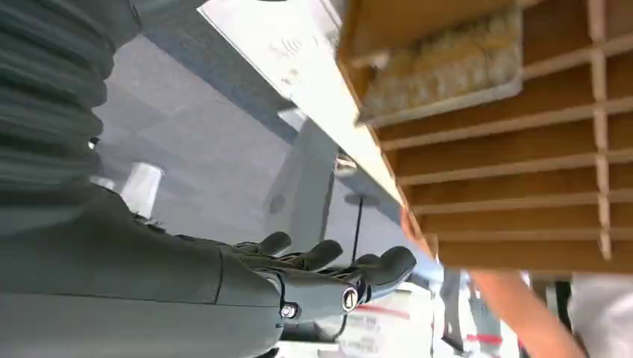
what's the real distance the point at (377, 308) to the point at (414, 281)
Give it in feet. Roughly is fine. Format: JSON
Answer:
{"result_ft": 3}
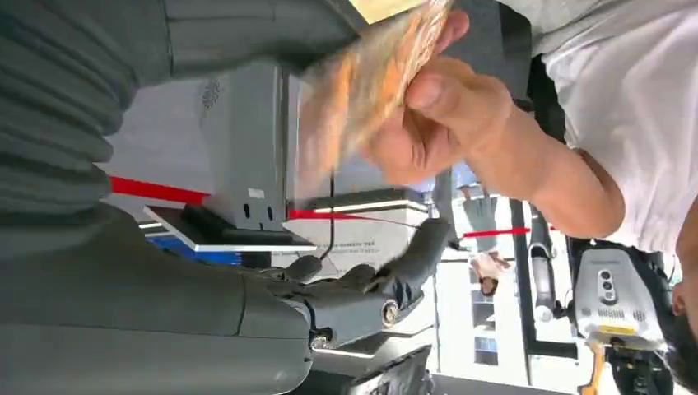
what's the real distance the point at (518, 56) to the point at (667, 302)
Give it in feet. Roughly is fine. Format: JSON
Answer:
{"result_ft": 4}
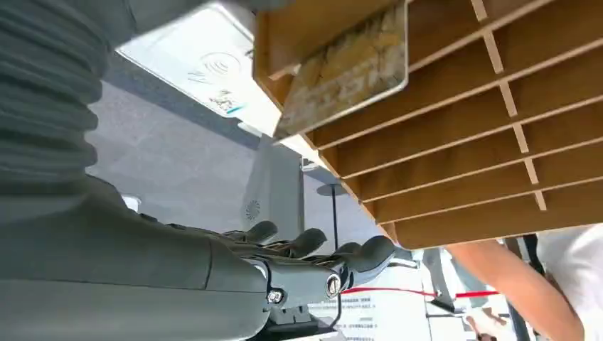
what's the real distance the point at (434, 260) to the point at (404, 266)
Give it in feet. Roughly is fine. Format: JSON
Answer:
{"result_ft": 8}
